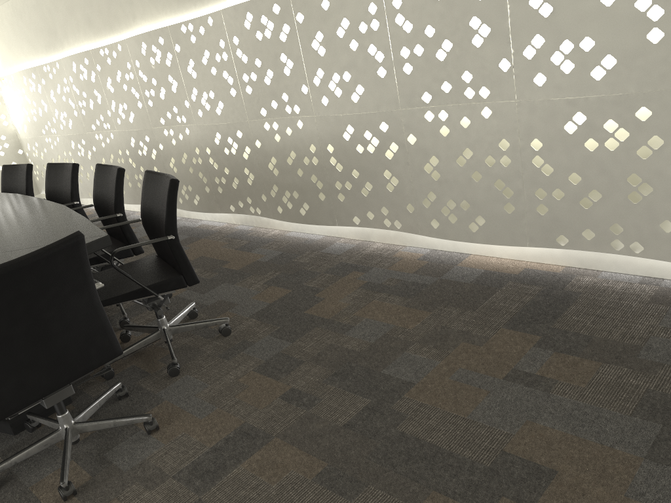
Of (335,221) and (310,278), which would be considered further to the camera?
(335,221)

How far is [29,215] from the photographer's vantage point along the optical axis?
269 cm

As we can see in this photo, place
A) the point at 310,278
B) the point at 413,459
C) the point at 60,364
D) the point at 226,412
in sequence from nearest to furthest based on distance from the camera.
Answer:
the point at 413,459 → the point at 60,364 → the point at 226,412 → the point at 310,278

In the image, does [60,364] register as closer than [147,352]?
Yes

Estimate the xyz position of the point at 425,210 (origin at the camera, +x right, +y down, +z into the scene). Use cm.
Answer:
(45, -21, 292)

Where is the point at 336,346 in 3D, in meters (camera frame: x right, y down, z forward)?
(0.00, 0.38, 2.33)

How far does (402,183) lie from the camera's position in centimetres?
296

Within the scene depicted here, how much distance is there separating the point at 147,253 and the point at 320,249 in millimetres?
1357

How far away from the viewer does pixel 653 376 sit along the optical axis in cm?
178

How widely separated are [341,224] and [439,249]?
0.64 metres

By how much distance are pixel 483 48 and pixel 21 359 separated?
2.04m

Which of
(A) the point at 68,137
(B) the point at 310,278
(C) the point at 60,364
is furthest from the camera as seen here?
(A) the point at 68,137

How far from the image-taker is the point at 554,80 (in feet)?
7.31

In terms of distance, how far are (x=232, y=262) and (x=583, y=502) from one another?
2.49 meters

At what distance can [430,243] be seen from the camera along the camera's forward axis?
3.08 m

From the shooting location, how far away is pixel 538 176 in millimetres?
2441

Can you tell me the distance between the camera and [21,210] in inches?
112

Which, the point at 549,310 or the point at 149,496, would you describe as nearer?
the point at 149,496

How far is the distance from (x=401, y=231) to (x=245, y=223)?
1481 mm

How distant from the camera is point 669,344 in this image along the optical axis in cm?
192

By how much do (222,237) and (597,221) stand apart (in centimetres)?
251

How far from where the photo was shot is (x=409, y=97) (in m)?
2.74

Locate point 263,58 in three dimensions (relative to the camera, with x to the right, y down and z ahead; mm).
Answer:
(-411, -1096, 3301)
